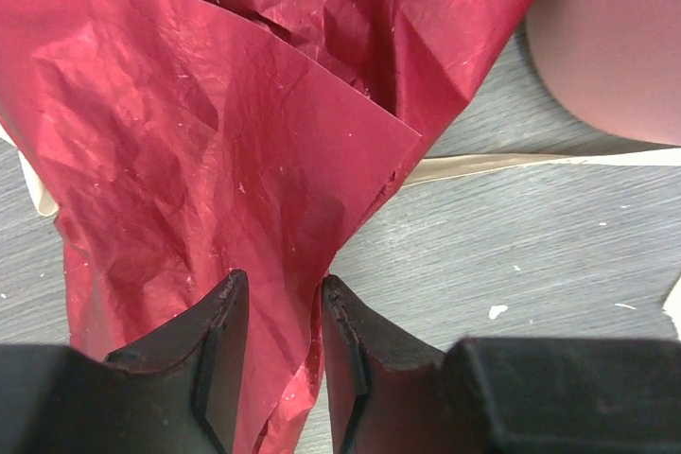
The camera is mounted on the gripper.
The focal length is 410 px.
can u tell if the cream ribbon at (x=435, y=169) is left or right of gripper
right
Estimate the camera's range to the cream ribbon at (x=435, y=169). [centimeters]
roughly 20.1 centimeters
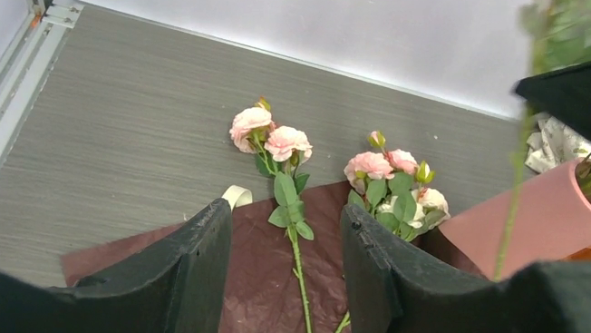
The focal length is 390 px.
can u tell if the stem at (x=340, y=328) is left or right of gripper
right
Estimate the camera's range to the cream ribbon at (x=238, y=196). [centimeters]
roughly 57.6 centimeters
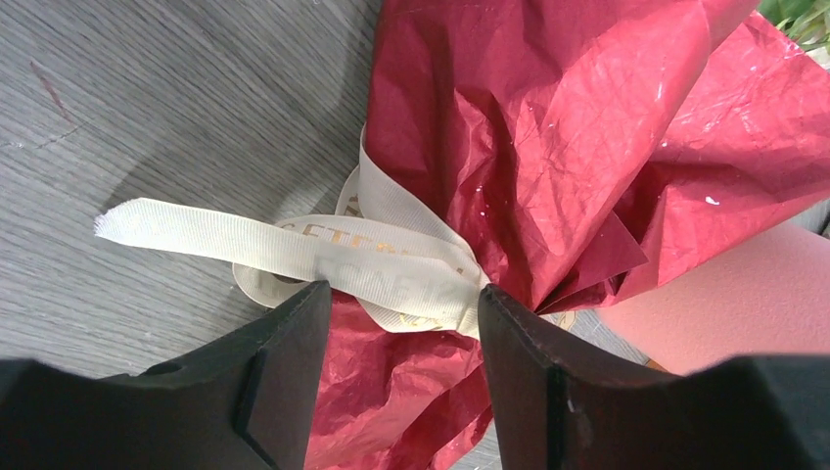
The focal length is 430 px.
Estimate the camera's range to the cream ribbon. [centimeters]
roughly 13.1 centimeters
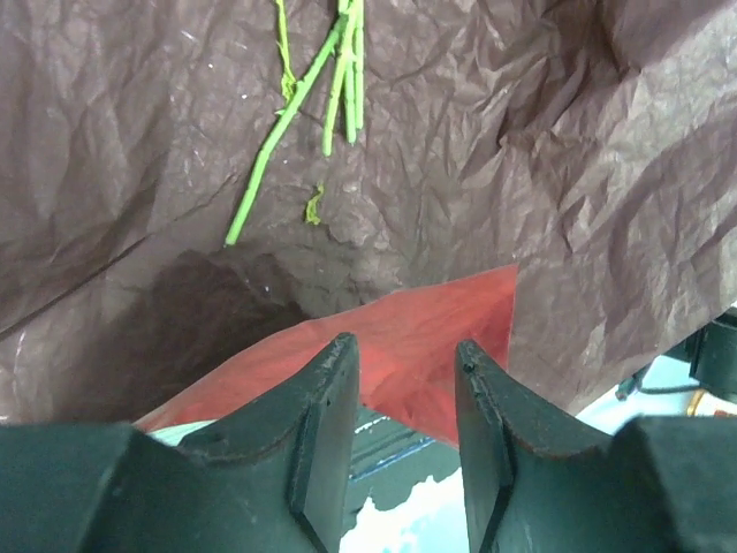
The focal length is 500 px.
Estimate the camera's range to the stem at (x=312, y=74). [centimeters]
roughly 25.8 centimeters
